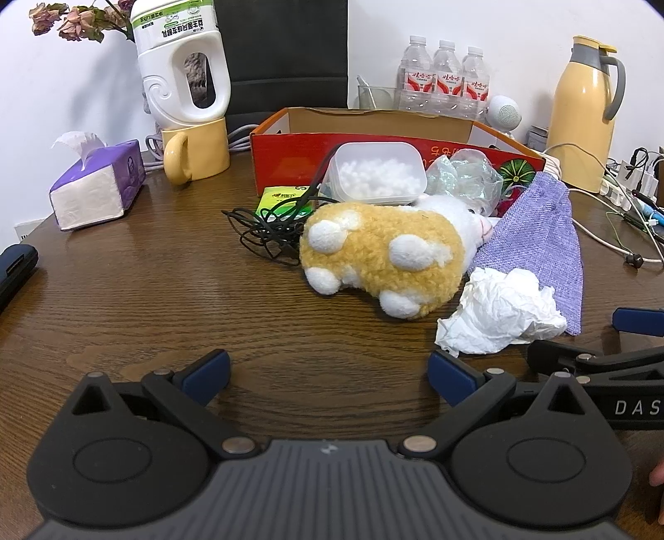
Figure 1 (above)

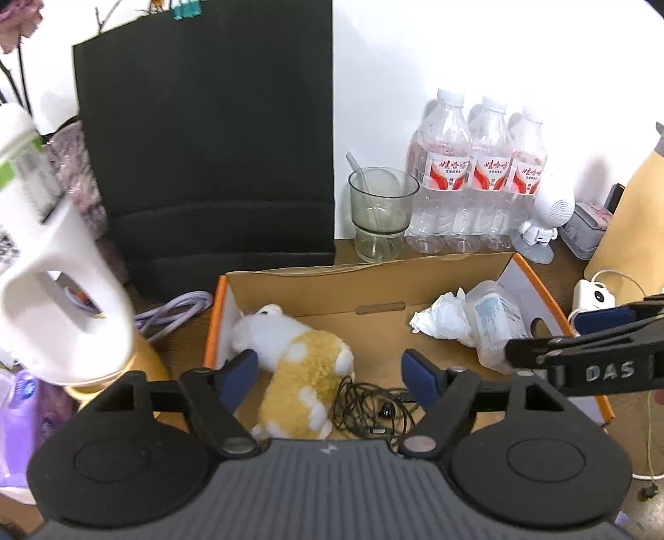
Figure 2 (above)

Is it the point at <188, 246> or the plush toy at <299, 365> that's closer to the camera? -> the plush toy at <299, 365>
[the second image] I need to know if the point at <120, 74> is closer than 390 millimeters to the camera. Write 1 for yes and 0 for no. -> 1
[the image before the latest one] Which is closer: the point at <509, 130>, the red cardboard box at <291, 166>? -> the red cardboard box at <291, 166>
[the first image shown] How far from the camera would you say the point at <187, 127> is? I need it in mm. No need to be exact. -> ~339 millimeters
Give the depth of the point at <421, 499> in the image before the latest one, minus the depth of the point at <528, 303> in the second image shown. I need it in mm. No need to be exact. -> -252 millimeters
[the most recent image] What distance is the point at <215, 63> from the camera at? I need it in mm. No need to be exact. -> ~193 millimeters
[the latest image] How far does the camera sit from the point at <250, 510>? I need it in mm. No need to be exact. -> ~40 millimeters
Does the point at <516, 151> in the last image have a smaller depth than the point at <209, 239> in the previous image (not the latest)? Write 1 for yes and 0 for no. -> 0
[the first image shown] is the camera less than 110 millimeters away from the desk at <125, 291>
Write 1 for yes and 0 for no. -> 0
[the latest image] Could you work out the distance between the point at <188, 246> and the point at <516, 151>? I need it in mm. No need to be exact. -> ~418 millimeters
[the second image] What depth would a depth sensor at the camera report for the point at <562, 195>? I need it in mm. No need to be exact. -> ~344 millimeters
